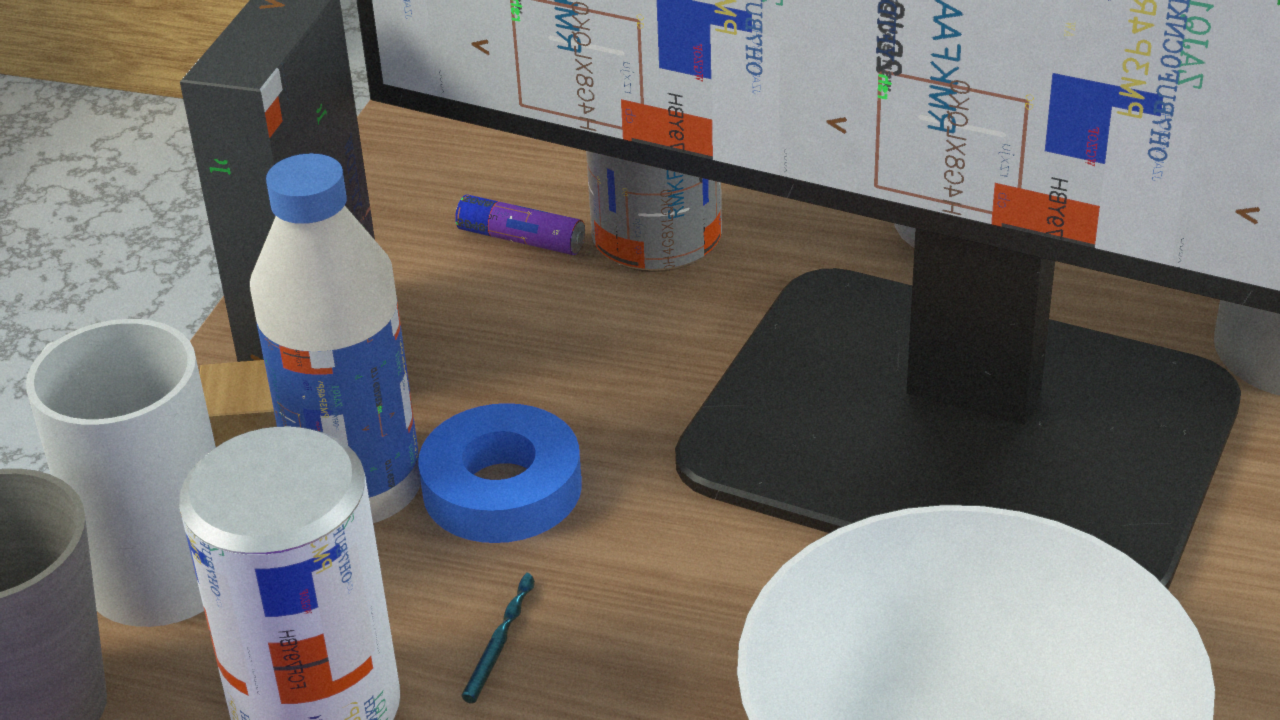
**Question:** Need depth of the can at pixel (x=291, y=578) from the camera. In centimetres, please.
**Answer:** Approximately 72.4 centimeters.

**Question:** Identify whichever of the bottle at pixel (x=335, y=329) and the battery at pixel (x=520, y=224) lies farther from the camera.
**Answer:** The battery.

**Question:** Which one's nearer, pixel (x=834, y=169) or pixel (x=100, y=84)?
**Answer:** Pixel (x=834, y=169).

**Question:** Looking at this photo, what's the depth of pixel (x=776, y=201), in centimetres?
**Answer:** Approximately 107.4 centimeters.

